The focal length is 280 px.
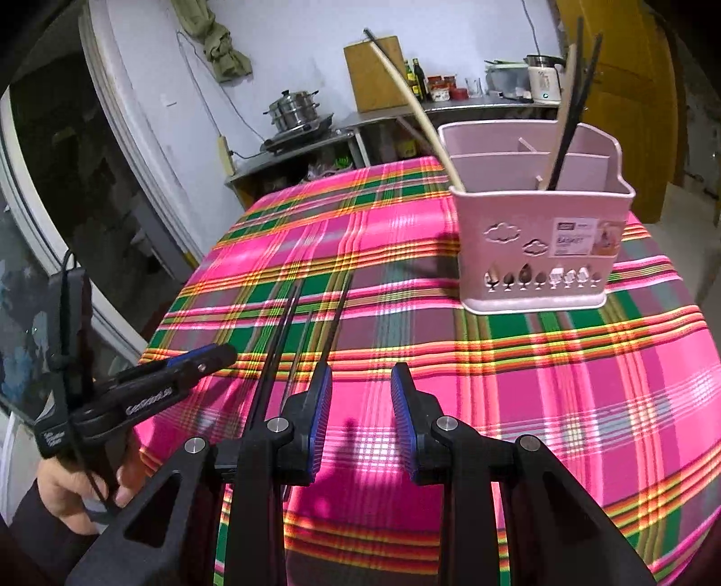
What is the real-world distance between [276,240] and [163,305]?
2.21 metres

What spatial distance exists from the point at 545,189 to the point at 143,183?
1566 millimetres

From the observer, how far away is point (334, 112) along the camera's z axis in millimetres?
1383

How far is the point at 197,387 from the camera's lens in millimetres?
267

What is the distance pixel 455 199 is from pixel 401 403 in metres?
0.14

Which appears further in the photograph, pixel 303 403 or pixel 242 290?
pixel 242 290

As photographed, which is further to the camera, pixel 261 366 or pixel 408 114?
pixel 408 114

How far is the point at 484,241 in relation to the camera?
0.585 ft

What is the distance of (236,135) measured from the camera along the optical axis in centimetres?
131.2

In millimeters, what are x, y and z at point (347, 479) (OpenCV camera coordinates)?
(-8, 122, 163)

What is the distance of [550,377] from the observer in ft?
0.54

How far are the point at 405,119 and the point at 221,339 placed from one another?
1450 mm

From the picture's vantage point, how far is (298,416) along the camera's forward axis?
0.09m

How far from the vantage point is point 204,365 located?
0.18 m

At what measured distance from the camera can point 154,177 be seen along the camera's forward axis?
94.0cm

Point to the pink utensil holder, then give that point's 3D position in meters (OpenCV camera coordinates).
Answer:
(536, 235), at (0.124, -0.047, 0.161)

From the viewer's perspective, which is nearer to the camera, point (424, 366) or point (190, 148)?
point (424, 366)

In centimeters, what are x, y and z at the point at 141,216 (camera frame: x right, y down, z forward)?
(-157.1, -62.4, 147.4)
